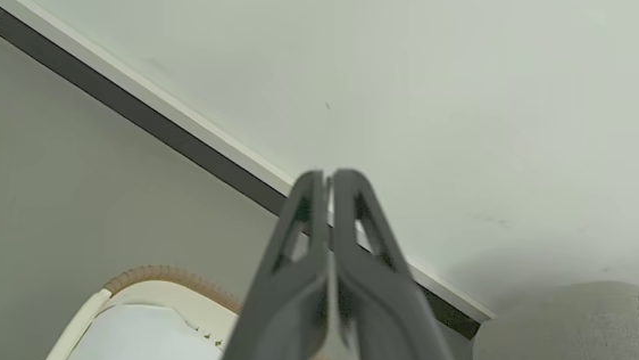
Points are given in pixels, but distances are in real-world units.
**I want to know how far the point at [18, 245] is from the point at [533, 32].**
590 mm

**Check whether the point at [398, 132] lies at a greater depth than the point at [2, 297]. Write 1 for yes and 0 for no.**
1

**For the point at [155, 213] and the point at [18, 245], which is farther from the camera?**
the point at [155, 213]

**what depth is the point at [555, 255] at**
818 mm

